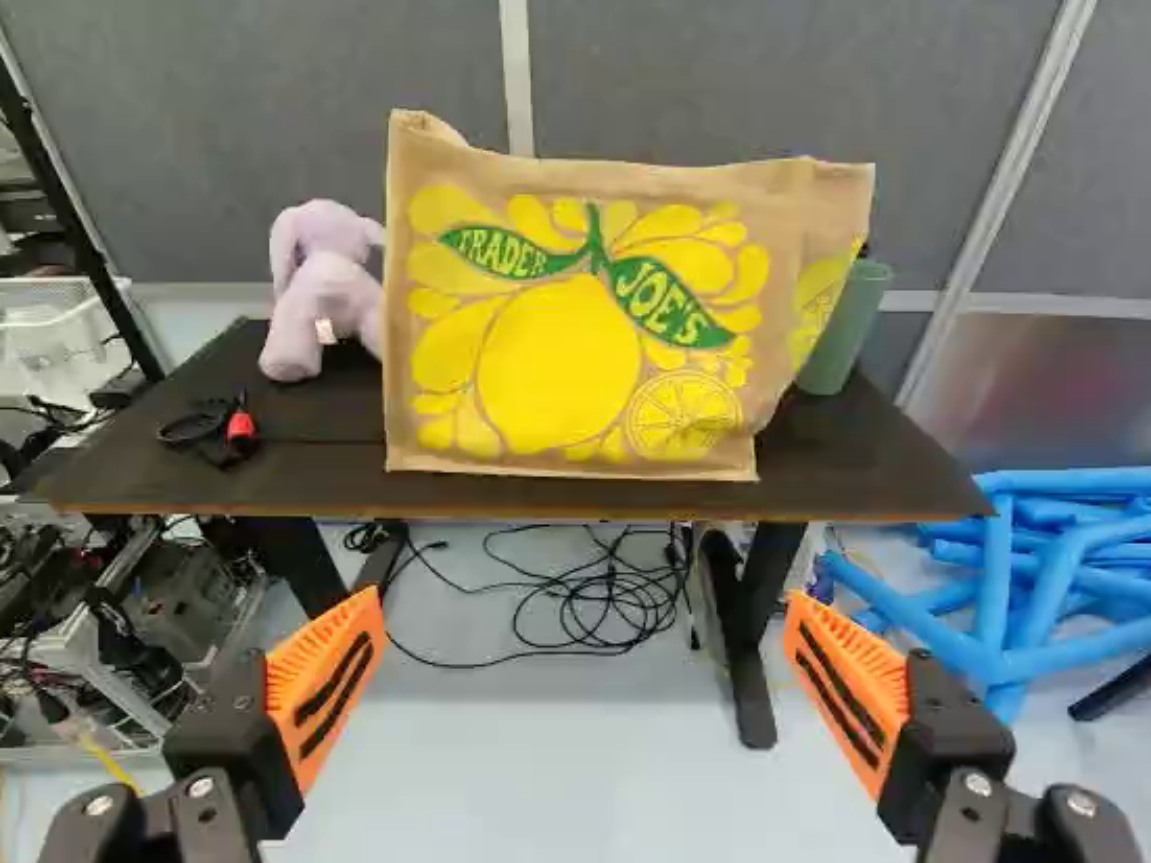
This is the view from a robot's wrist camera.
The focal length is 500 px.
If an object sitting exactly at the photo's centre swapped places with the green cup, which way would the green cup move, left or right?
Left
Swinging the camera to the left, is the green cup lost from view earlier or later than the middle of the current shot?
Earlier
